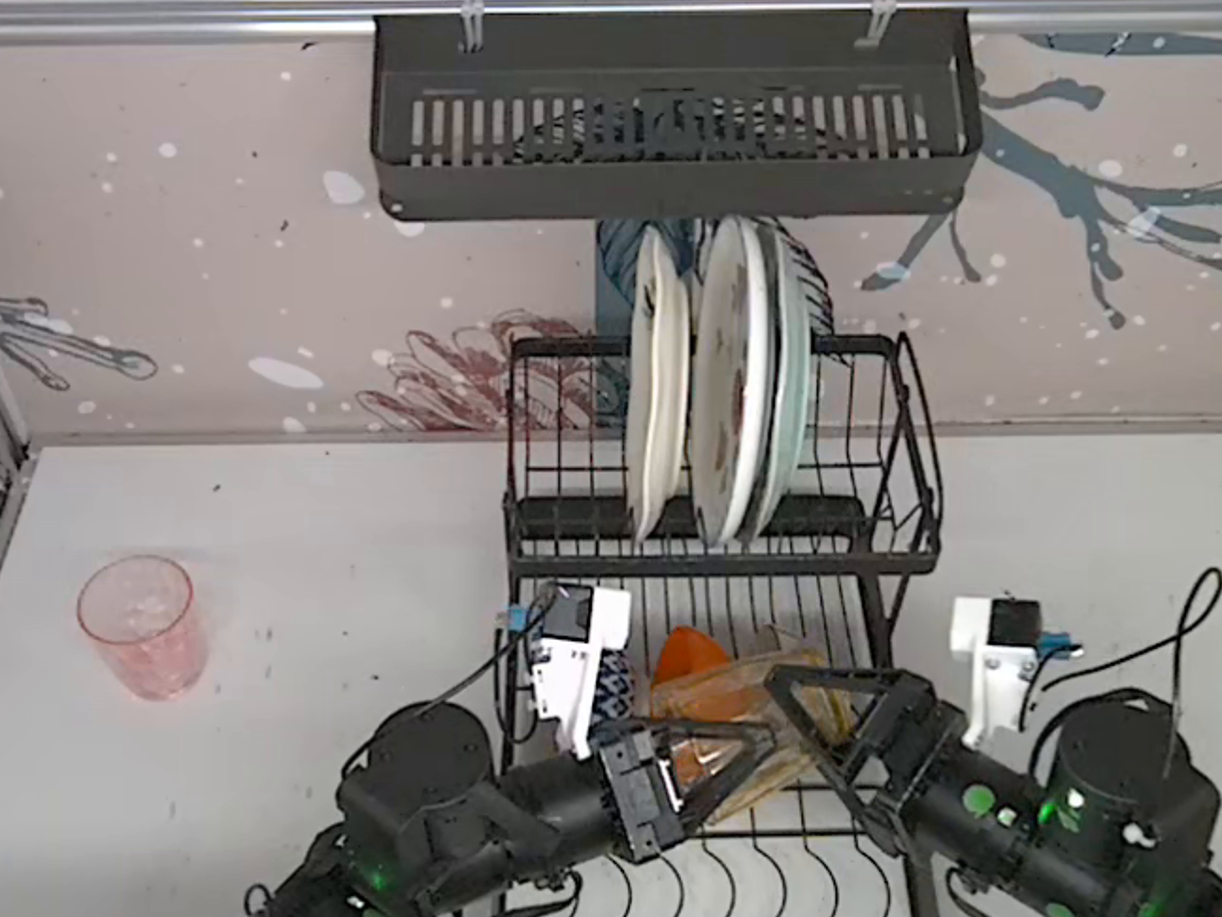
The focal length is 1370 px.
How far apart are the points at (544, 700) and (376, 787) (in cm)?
12.5
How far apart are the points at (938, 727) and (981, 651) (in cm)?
6.5
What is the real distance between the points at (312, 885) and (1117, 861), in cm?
38.0
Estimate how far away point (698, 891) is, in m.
0.946
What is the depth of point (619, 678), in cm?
93.5
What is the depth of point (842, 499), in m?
1.144
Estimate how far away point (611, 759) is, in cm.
67.0
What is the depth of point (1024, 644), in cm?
73.3
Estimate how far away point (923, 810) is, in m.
0.699
